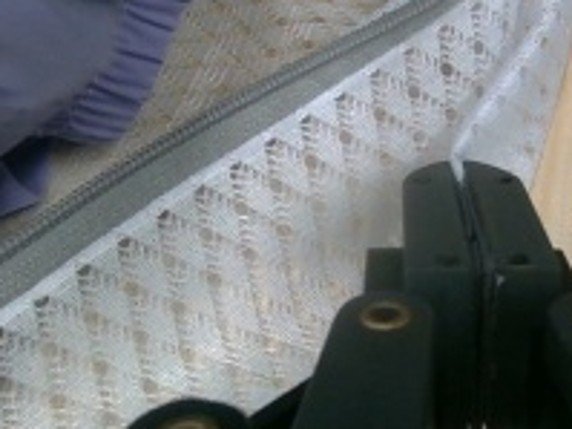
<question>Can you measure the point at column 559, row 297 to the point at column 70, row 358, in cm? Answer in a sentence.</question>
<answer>The real-world distance between the point at column 559, row 297 and the point at column 70, row 358 is approximately 7.0cm.</answer>
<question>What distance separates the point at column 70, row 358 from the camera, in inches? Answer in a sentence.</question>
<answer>The point at column 70, row 358 has a depth from the camera of 3.9in.</answer>
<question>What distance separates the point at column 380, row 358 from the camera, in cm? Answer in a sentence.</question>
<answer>From the lens, the point at column 380, row 358 is about 6.2cm away.</answer>
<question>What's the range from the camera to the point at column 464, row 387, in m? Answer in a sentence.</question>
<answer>The point at column 464, row 387 sits 0.075m from the camera.</answer>
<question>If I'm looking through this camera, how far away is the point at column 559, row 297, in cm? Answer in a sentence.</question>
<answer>The range from the camera to the point at column 559, row 297 is 6.9cm.</answer>
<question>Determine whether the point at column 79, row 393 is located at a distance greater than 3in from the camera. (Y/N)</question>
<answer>Y</answer>
